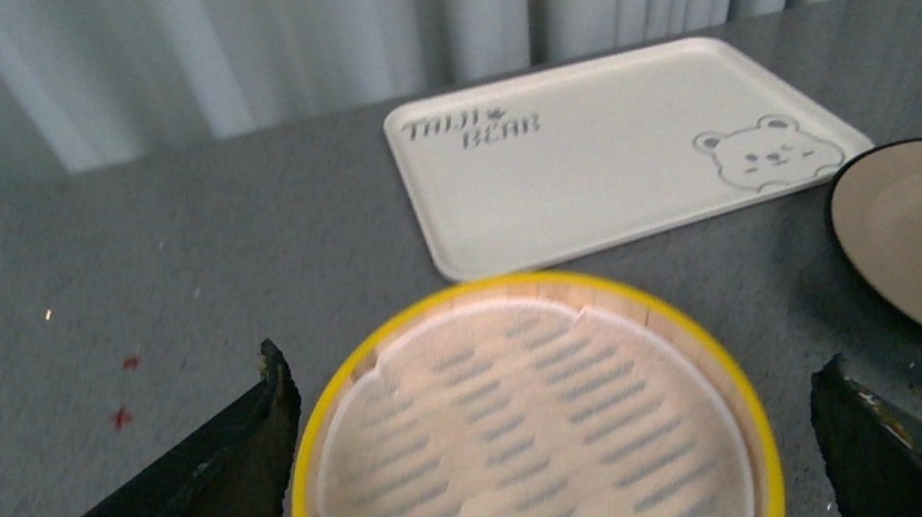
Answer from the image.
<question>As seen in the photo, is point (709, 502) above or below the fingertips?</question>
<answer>below</answer>
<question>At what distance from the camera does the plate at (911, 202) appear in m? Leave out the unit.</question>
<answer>0.435</answer>
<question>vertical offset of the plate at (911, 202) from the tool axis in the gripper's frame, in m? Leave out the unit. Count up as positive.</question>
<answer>-0.111</answer>
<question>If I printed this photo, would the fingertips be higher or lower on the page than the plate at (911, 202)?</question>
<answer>lower</answer>
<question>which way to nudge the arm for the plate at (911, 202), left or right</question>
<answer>right</answer>
